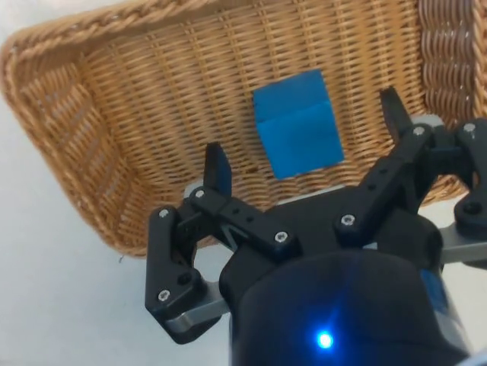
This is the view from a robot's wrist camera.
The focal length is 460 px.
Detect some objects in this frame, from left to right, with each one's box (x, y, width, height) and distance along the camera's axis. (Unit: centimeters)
brown wicker basket: [2, 0, 424, 255], 34.5 cm
blue cube: [253, 70, 91, 109], 30.2 cm

